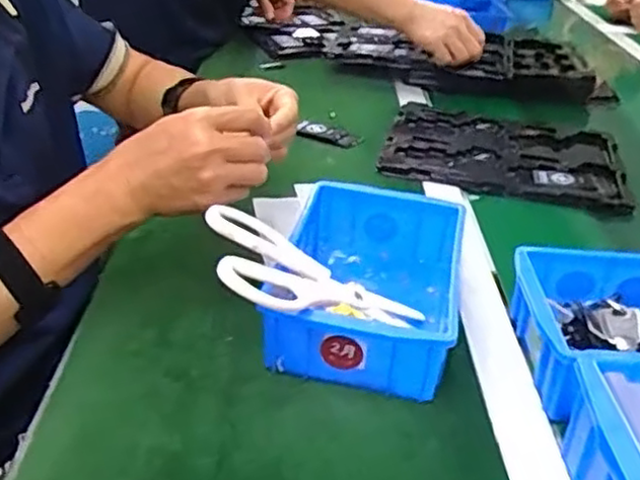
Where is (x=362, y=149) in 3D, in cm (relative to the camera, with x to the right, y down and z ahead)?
(5.2, -11.1, 87.0)

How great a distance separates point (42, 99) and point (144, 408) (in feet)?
1.368

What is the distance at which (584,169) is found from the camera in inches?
32.89

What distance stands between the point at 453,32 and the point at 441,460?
707mm

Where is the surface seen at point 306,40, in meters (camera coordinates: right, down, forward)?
(-0.024, -0.359, 1.268)

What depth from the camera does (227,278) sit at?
0.436 meters

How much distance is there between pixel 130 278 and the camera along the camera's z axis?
0.600 metres

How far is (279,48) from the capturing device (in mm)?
1232

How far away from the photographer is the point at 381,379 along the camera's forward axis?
49.1 centimetres

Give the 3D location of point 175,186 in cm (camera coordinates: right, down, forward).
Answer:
(-10.2, -3.8, 49.9)

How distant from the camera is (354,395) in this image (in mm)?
496

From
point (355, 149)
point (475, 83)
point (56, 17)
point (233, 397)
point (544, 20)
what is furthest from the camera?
point (544, 20)

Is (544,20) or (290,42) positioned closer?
(290,42)

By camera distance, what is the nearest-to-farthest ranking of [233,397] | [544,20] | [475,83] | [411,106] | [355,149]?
[233,397]
[355,149]
[411,106]
[475,83]
[544,20]

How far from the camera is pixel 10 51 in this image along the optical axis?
68.2cm

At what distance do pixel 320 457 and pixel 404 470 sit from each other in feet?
0.171

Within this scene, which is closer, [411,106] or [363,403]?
[363,403]

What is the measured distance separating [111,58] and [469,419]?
0.573 m

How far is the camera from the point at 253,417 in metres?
0.471

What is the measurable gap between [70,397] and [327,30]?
3.206ft

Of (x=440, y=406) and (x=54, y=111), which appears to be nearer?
(x=440, y=406)

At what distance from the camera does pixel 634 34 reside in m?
1.512

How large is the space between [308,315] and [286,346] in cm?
3.9
